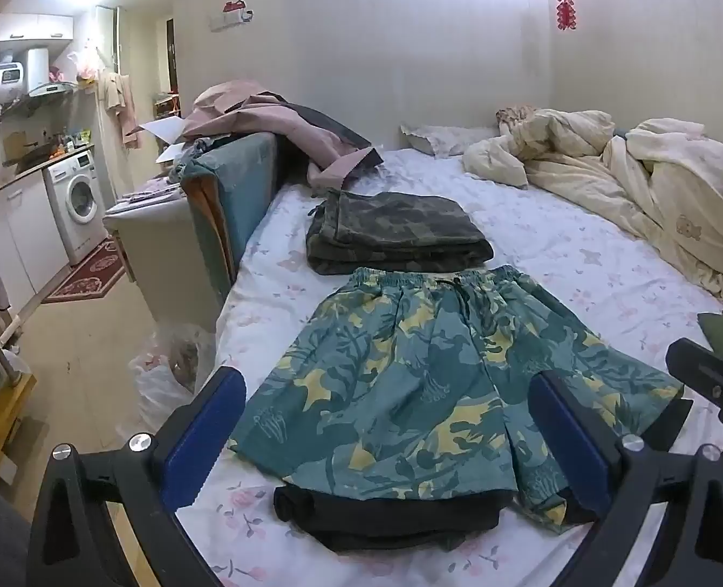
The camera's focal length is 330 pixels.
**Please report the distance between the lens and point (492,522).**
20.5 cm

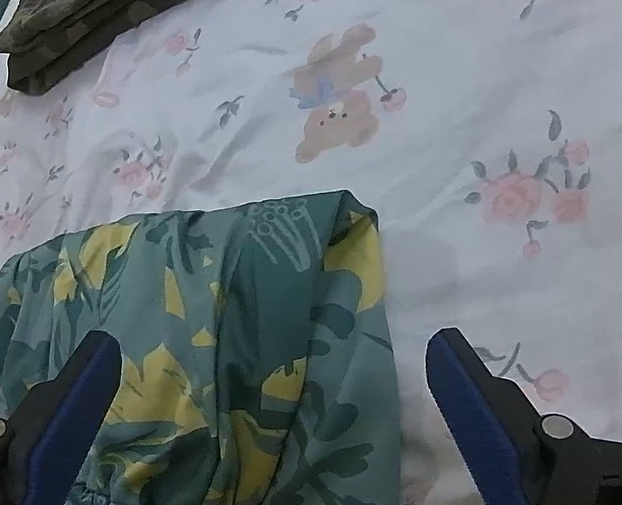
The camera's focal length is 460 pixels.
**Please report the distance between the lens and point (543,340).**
14.6 cm

